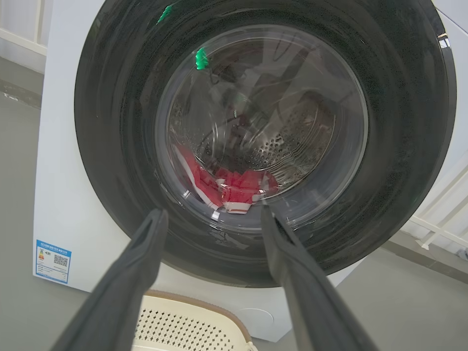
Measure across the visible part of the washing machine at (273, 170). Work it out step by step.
Physical size ≈ 51.8 cm
Endpoints: (37, 170), (439, 170)
Size in the image = 439 - 37 = 402 px
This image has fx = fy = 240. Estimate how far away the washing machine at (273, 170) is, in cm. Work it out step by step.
Distance from the camera = focal length × physical size / size in the image = 240 × 51.8 / 402 = 30.9 cm
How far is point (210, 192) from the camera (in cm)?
39.6
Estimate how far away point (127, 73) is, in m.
0.246
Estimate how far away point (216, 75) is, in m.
0.295
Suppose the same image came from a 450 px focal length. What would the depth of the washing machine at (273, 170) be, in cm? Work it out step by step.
Distance from the camera = focal length × physical size / size in the image = 450 × 51.8 / 402 = 58.0 cm
